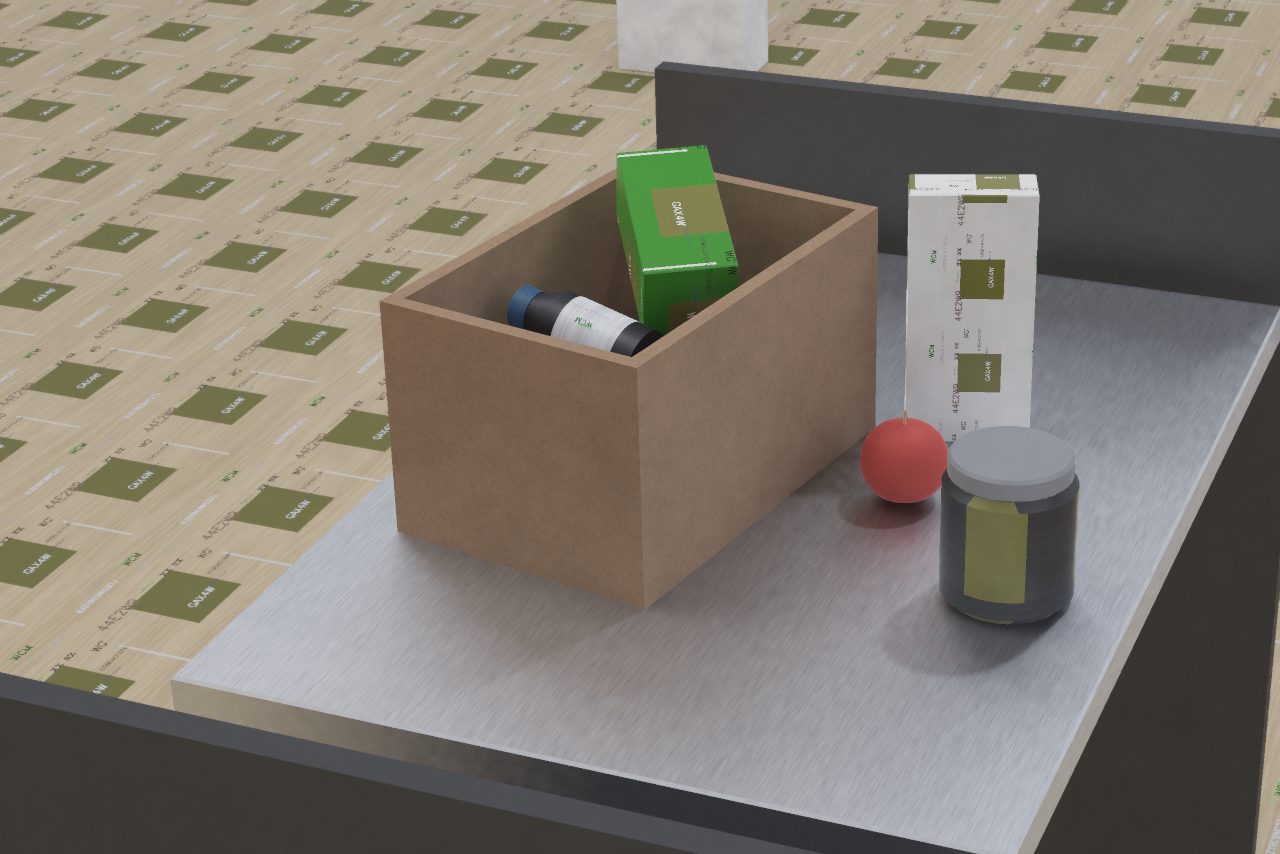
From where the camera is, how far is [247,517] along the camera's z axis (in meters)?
3.43

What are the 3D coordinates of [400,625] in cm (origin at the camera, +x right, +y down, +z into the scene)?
(-15.1, 12.6, 167.2)

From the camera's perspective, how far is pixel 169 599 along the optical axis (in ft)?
10.64

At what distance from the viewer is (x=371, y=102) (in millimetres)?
4845

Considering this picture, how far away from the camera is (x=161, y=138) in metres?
4.71

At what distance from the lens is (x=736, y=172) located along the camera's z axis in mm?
2246

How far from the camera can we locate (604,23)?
522.2 centimetres

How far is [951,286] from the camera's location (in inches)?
71.79

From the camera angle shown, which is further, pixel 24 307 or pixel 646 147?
pixel 646 147

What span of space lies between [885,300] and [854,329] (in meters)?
0.27

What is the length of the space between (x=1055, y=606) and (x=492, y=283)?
43.8cm

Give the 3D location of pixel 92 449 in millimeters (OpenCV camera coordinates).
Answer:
(-748, 31, 3613)

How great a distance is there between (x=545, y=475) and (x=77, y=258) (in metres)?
2.69

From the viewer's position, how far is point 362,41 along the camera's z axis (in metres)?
5.16

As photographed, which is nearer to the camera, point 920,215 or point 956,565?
point 956,565

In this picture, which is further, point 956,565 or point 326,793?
point 956,565

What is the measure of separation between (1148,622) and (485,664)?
0.84 meters
